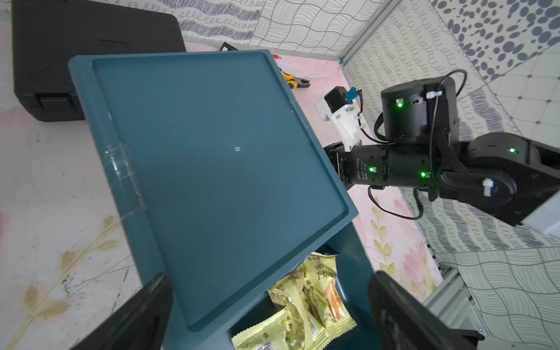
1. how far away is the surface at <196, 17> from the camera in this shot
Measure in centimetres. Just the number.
45.9
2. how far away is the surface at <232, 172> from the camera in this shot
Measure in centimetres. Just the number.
17.0
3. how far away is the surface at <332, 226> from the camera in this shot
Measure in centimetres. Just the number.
19.6
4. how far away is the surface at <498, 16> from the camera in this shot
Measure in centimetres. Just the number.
47.1
